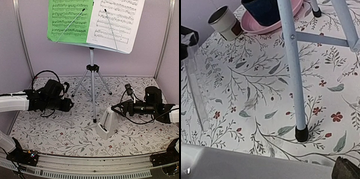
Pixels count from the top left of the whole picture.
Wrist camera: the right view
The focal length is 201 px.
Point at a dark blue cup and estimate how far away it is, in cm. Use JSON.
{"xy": [262, 3], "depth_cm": 45.2}
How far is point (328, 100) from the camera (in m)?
0.291
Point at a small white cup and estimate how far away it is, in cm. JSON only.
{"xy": [223, 21], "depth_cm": 54.0}
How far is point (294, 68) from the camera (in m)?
0.216
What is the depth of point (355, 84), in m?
0.276
